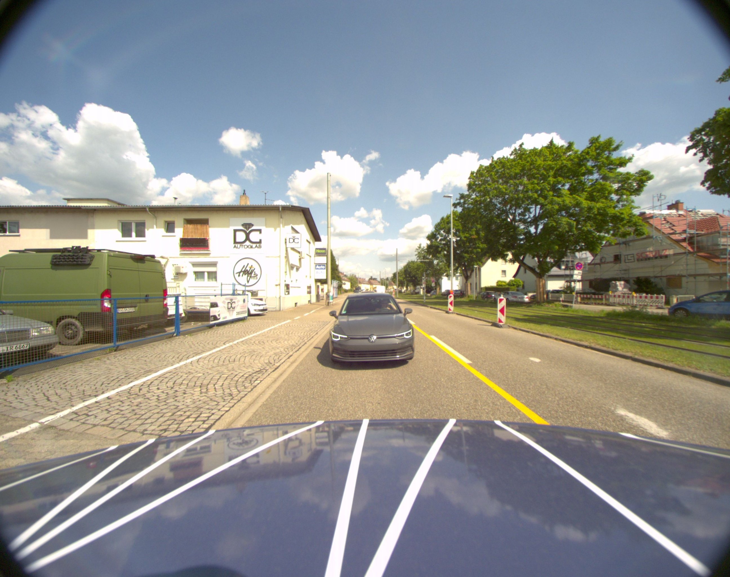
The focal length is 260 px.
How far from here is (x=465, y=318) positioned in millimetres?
14637

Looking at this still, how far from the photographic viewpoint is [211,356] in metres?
6.32

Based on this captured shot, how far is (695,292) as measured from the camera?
74.8 ft

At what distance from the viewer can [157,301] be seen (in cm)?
830

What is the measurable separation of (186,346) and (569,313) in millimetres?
21038

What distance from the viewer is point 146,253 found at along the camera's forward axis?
17899 millimetres

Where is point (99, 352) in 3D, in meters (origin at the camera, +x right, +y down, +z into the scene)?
(-6.83, 1.57, 6.57)

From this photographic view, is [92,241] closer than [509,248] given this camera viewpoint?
Yes

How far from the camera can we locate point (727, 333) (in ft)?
30.4

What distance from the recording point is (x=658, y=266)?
84.2ft

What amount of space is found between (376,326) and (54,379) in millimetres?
6039

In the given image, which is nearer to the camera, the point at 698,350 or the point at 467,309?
the point at 698,350

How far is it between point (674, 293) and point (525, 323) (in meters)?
25.0

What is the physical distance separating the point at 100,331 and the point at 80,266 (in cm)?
225

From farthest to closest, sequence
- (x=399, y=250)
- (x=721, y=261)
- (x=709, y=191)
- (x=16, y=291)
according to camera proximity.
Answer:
(x=399, y=250) → (x=721, y=261) → (x=709, y=191) → (x=16, y=291)

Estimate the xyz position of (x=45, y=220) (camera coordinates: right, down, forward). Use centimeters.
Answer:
(-2246, -492, 1792)

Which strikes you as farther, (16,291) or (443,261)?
(443,261)

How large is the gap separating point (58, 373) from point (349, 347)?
5705mm

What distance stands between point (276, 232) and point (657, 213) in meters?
39.5

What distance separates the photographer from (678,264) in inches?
949

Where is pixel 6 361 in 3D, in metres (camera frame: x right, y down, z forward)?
(-6.52, 1.26, 4.65)

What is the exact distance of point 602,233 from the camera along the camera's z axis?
72.7 feet

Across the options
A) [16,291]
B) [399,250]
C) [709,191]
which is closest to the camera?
[16,291]
